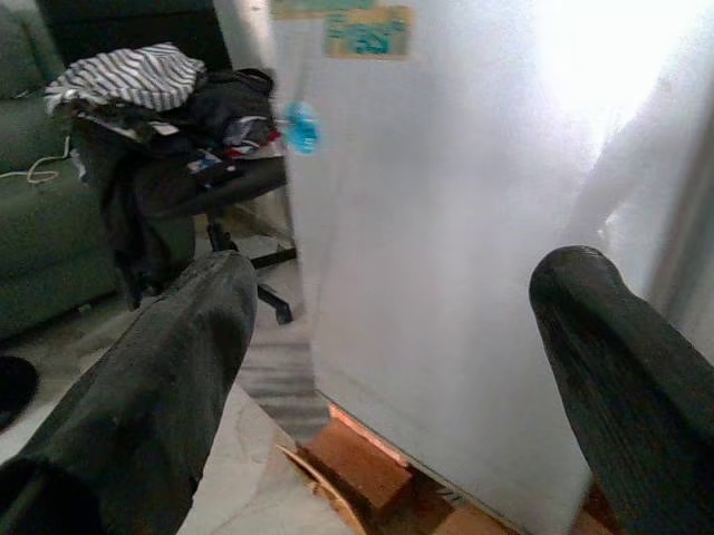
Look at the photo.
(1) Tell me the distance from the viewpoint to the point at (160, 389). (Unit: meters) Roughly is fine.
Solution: 0.06
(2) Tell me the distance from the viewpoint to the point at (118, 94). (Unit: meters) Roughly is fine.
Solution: 1.03
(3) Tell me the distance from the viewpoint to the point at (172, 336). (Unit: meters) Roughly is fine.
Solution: 0.07
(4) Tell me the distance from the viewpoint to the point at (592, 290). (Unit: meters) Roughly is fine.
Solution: 0.08
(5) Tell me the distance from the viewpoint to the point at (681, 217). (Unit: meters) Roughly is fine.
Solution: 0.32
